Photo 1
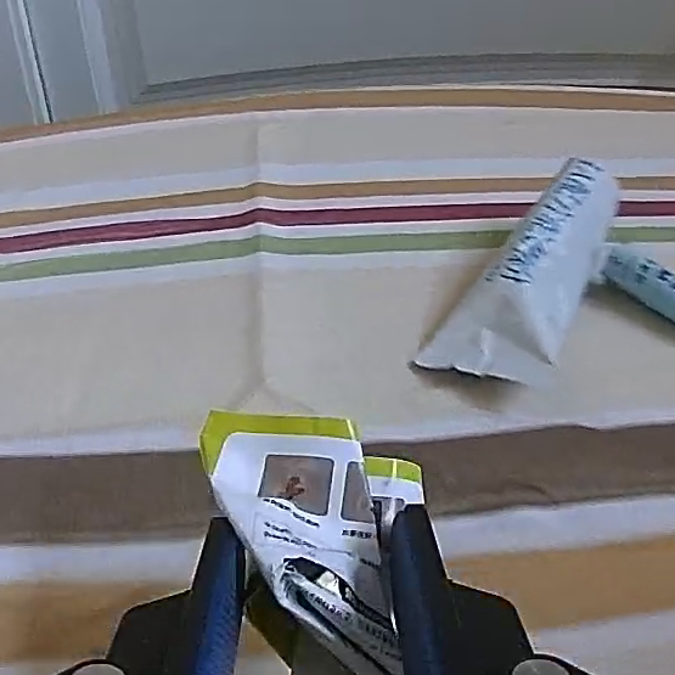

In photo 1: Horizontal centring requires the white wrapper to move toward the left.
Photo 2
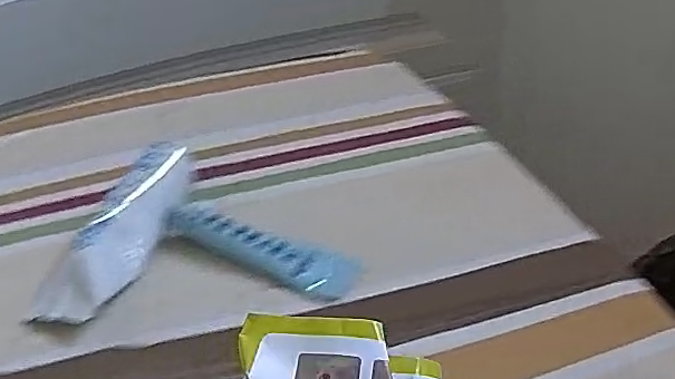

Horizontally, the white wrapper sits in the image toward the left.
